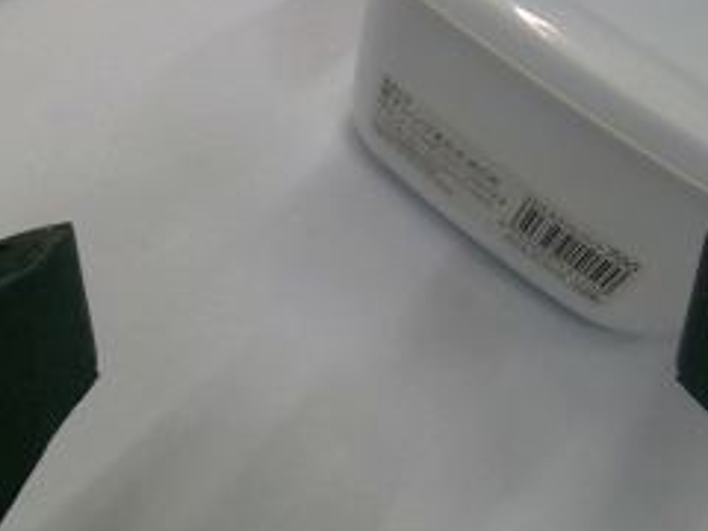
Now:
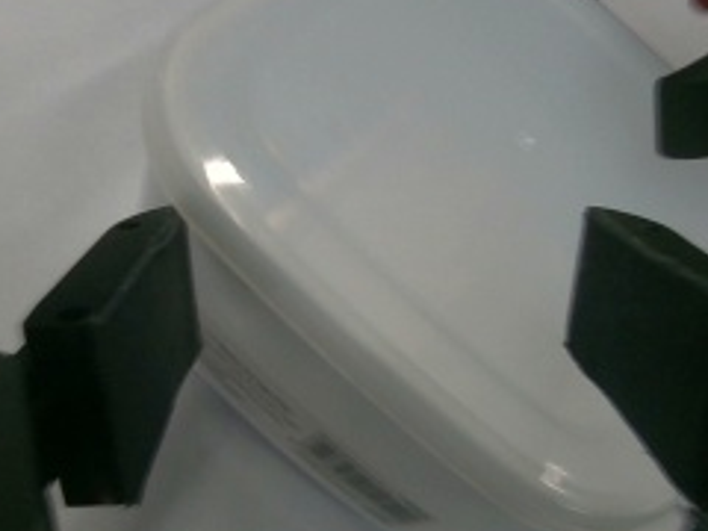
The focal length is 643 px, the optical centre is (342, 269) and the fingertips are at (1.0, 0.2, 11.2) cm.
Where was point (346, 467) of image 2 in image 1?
[553, 233]
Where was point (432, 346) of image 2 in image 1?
[646, 67]
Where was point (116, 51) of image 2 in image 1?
out of view
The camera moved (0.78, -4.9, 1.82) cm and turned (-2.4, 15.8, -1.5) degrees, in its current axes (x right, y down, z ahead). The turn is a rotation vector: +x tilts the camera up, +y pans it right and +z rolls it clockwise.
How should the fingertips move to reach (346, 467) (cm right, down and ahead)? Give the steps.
Match in image 1: (553, 233)
Lens distortion: small
With the camera's turn undone = (553, 233) rotated by (2.4, -15.8, 1.5) degrees = (370, 211)
Parallax in y = 211 − 467 = -256 px
Pixels from centre = 211 − 269 = -58 px
Depth = (focal length × move down − pixels from centre × move ahead) / parallax = (643 × (-4.9) − (-58) × 1.82) / (-256) = (-3150.7 − (-105.56)) / (-256) = -3045.14 / (-256) = 11.9 cm
Right of the camera = (x − centre x) × depth / focal length = (346 − 342) × 11.9 / 643 = 0.1 cm
Down from the camera = (y − centre y) × depth / focal length = (467 − 269) × 11.9 / 643 = 3.7 cm
Offset = (right, down, depth) − fingertips = (0.1, 3.7, 11.9) − (1.0, 0.2, 11.2) = (-0.9, 3.5, 0.7) cm
Is that point where the fingertips would close? no
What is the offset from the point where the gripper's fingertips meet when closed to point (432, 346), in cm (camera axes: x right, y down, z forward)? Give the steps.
Match in image 1: (646, 67)
Lens distortion: small
With the camera's turn undone = (646, 67) rotated by (2.4, -15.8, 1.5) degrees = (457, 61)
Parallax in y = 61 − 346 = -285 px
Pixels from centre = 61 − 269 = -208 px
Depth = (focal length × move down − pixels from centre × move ahead) / parallax = (643 × (-4.9) − (-208) × 1.82) / (-285) = (-3150.7 − (-378.56)) / (-285) = -2772.14 / (-285) = 9.7 cm
Right of the camera = (x − centre x) × depth / focal length = (432 − 342) × 9.7 / 643 = 1.4 cm
Down from the camera = (y − centre y) × depth / focal length = (346 − 269) × 9.7 / 643 = 1.2 cm
Offset = (right, down, depth) − fingertips = (1.4, 1.2, 9.7) − (1.0, 0.2, 11.2) = (0.4, 1.0, -1.5) cm
Is that point where the fingertips would close? yes
